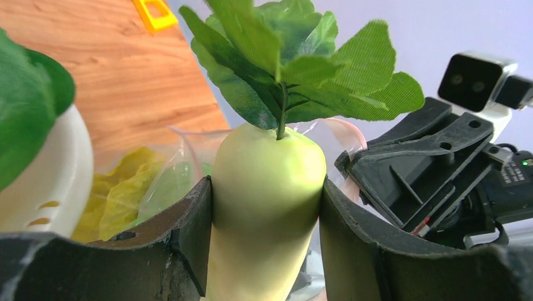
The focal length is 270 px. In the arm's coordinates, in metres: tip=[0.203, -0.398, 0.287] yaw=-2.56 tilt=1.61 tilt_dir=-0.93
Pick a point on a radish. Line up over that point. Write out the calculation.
Radish: at (267, 182)
Spot straight below the gripper: (36, 276)
Error right in the image ~ -0.023 m, after correcting for the viewing angle (in raw pixels, the point is right of the landing spot)
Error up in the image ~ -0.018 m, after correcting for the viewing angle (in raw pixels, the point is above the landing spot)
Image right, in the arm's axes = (cos(yaw), sin(yaw)) = (cos(-2.56), sin(-2.56)) = (-0.836, -0.549)
Image up, in the arm's axes = (-sin(yaw), cos(yaw)) = (0.549, -0.836)
Move = error right * image right + error up * image up = -0.023 * (-0.836, -0.549) + (-0.018) * (0.549, -0.836) = (0.009, 0.028) m
New position = tip + move = (0.203, -0.398) + (0.009, 0.028) = (0.212, -0.370) m
Distance to move = sqrt(0.009**2 + 0.028**2) = 0.029 m
Lined up to begin with (within 0.02 m)? 0.029 >= 0.02, so no
